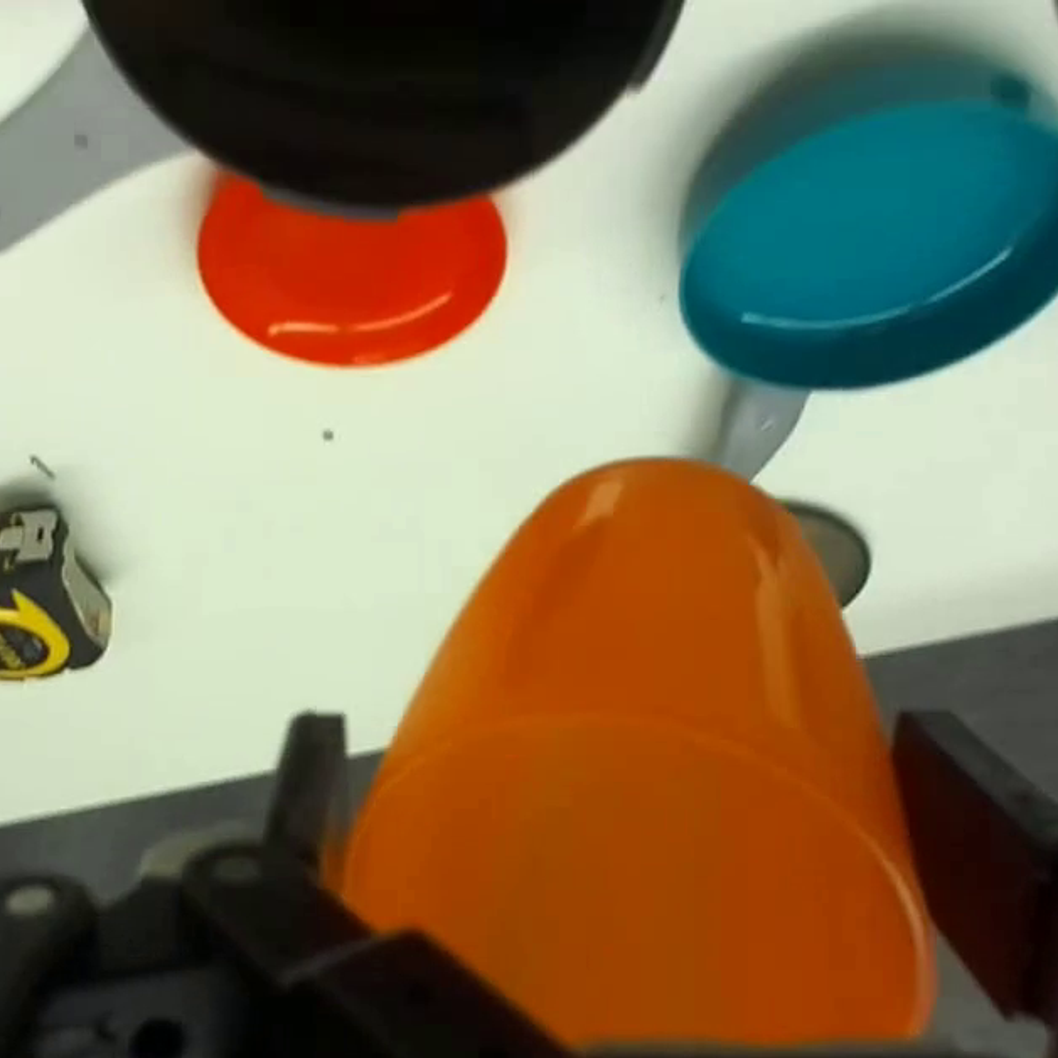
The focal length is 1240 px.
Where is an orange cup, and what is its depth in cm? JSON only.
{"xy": [641, 590], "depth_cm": 15.9}
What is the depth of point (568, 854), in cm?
19.4
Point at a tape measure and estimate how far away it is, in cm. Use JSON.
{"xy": [16, 593], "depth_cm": 49.3}
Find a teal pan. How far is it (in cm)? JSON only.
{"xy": [885, 235], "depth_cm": 38.3}
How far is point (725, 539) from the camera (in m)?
0.170
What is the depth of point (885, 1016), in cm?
14.7
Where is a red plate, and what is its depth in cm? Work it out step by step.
Location: (349, 280)
Edge pixels: (195, 261), (497, 291)
Size in pixels = sqrt((497 - 195)^2 + (291 - 261)^2) = 303 px
Real size: about 9.7 cm
Depth = focal length * real size / size in pixels = 1240 * 9.7 / 303 = 39.7 cm
